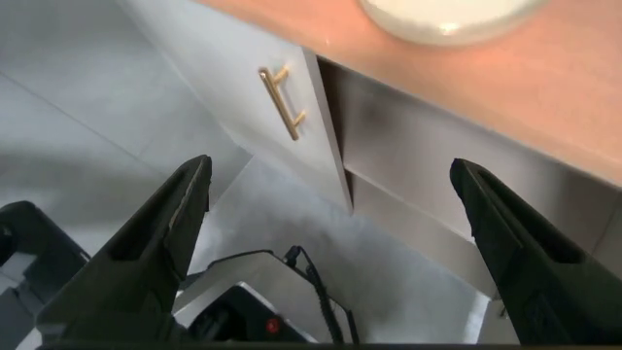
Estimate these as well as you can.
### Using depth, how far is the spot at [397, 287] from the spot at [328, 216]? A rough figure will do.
About 0.27 m

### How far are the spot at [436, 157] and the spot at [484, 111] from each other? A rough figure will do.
About 0.36 m

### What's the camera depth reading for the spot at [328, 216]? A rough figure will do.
About 0.96 m

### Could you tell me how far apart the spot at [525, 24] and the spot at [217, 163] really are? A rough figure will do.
About 0.89 m

